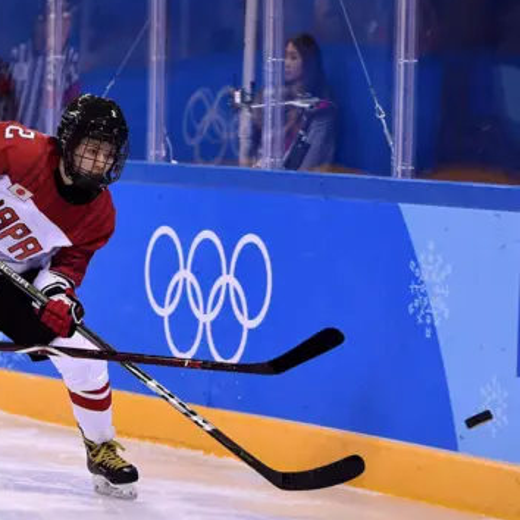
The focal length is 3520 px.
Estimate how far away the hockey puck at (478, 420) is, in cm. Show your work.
Opposite edges: (465, 425), (492, 413)
Physical size ≈ 7.2 cm
Size in the image = √((492 − 465)² + (425 − 413)²) = 30 px
Depth = focal length × physical size ÷ size in the image = 3520 × 7.2 ÷ 30 = 844.8 cm
